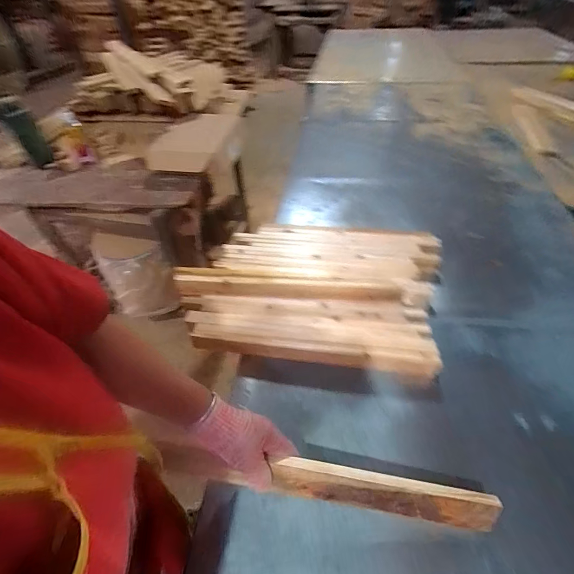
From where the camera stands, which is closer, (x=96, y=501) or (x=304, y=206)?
(x=96, y=501)

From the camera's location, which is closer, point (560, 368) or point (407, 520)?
point (407, 520)

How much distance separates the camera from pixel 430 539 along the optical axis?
1.516 ft

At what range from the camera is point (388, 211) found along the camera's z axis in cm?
104.9

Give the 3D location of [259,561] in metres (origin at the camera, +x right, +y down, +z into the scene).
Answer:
(-0.040, 0.395, 0.453)

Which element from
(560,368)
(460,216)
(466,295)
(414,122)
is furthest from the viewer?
(414,122)

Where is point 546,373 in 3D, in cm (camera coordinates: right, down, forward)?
(52.3, 17.3, 63.2)

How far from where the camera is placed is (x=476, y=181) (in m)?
1.166

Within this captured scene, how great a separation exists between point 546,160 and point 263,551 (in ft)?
5.266

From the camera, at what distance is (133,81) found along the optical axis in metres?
1.466

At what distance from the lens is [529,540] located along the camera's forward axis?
0.455 metres

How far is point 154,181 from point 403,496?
1.250 metres

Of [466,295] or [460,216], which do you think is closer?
[466,295]

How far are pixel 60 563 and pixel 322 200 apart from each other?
1.069 metres

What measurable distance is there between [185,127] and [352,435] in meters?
1.432

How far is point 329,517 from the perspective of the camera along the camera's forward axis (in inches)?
18.97

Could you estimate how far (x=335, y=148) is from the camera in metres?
1.643

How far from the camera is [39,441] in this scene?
0.187 meters

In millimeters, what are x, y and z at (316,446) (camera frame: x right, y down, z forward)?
(52, 278, 549)

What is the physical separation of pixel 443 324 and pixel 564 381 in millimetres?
236

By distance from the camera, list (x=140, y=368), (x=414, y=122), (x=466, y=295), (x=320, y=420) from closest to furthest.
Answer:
(x=140, y=368) < (x=320, y=420) < (x=466, y=295) < (x=414, y=122)

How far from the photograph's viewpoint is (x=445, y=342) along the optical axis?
0.686 m

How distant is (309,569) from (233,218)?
184.6cm
